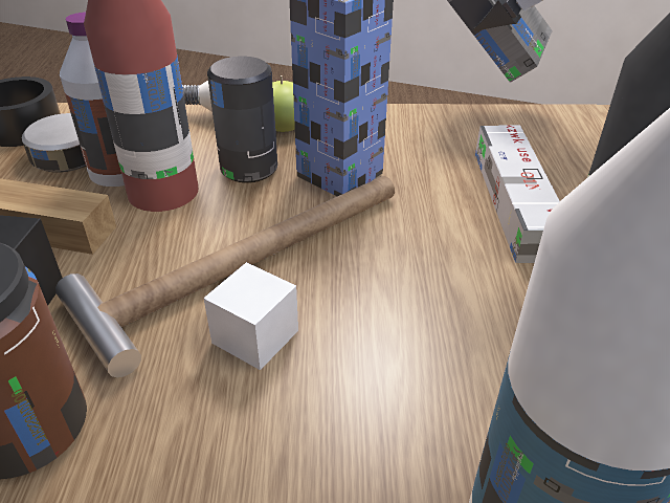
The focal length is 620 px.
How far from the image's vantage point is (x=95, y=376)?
47.6 cm

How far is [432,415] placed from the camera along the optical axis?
45.0 centimetres

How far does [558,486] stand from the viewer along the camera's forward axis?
268 mm

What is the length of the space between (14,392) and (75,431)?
0.073 meters

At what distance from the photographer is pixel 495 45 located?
720 mm

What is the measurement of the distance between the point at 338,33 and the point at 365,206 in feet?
0.565

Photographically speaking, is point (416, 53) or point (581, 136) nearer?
point (581, 136)

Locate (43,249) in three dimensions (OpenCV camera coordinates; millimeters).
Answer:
(-247, -1, 521)

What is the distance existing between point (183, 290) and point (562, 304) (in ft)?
1.222

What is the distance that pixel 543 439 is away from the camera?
0.261 m

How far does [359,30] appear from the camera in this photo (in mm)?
562

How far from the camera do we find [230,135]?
64.8 centimetres

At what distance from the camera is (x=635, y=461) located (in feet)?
0.792

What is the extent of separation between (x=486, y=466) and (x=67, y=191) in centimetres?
47.5

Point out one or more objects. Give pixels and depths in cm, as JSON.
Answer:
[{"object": "hammer", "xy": [198, 276], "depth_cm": 53.5}, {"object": "block", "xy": [252, 314], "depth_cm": 45.7}, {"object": "can", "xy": [53, 144], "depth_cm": 68.3}]

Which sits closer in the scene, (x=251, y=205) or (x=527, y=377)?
(x=527, y=377)

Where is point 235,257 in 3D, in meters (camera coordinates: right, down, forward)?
(-0.090, 0.005, 0.554)

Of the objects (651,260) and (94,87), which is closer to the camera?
(651,260)
